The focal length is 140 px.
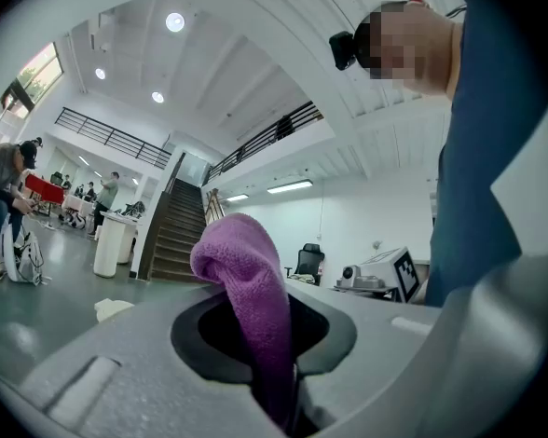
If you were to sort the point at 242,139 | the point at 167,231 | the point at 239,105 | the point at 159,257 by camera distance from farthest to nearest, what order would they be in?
the point at 242,139
the point at 239,105
the point at 167,231
the point at 159,257

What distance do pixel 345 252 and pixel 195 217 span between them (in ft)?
12.315

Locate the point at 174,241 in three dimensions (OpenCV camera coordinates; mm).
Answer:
(-1985, 487, 2448)

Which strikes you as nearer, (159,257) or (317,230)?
(159,257)

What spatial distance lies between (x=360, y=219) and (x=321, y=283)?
4.435 ft

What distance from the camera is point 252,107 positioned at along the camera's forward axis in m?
4.815

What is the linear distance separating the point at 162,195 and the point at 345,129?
2.614 m

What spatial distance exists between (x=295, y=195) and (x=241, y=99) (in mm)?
4650

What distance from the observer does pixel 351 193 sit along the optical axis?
2.557 meters

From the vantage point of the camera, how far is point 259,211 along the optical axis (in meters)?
4.321

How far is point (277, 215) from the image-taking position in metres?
3.767

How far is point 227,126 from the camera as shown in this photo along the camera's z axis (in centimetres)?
593.6

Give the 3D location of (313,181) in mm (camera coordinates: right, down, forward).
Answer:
(949, -891, 3230)

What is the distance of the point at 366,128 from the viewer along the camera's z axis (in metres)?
1.371

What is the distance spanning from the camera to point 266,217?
402.8cm

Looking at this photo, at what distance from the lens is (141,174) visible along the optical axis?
396.2 centimetres

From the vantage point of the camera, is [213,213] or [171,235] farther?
[213,213]

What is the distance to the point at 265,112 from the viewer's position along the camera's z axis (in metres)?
4.969

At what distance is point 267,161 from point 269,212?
5.560 feet

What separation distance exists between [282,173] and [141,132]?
6.218m

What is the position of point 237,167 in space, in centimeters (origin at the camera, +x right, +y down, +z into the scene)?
(-94.0, -133.1, 339.3)

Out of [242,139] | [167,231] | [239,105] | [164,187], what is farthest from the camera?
[242,139]

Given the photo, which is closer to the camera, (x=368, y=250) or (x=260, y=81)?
(x=368, y=250)
